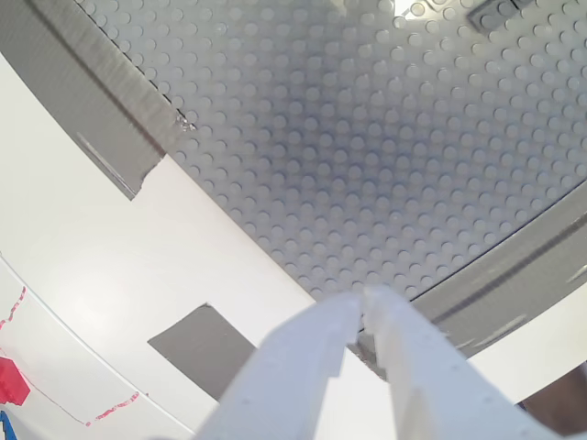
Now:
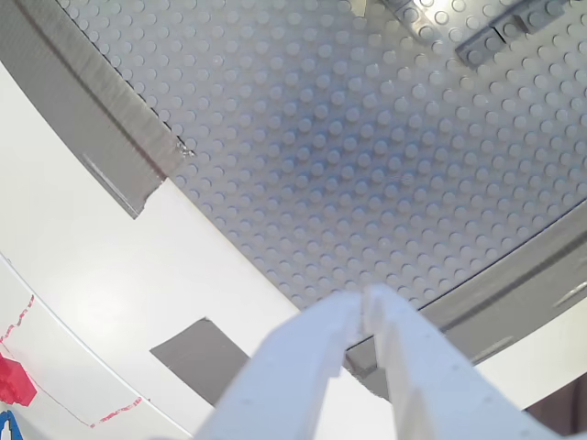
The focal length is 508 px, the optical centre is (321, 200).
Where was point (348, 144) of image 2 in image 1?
[358, 113]
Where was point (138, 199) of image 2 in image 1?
[136, 178]
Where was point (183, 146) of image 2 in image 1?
[184, 119]
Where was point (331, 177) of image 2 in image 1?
[340, 148]
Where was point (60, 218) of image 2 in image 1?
[52, 203]
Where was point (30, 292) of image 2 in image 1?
[22, 284]
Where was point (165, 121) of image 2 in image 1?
[165, 94]
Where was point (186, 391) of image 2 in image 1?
[186, 384]
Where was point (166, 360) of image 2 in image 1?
[165, 351]
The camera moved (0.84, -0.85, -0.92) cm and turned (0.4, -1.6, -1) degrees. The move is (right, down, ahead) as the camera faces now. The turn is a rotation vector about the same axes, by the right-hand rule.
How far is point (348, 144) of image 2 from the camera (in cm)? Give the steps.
Same point in image 1: (358, 113)
Lens distortion: small
Without the rotation = (358, 113) rotated by (-0.4, 1.6, 1) degrees = (374, 117)
Shift in y = 117 - 144 = -27 px
Pixels from centre = 117 - 200 = -83 px
Depth = (focal length * move down - pixels from centre * move ahead) / shift = (508 * (-0.85) - (-83) * (-0.92)) / (-27) = (-431.8 - 76.36) / (-27) = -508.16 / (-27) = 18.8 cm
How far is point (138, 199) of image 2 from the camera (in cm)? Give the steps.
Same point in image 1: (136, 178)
Lens distortion: too large to triangulate
Depth ≈ 21.0 cm
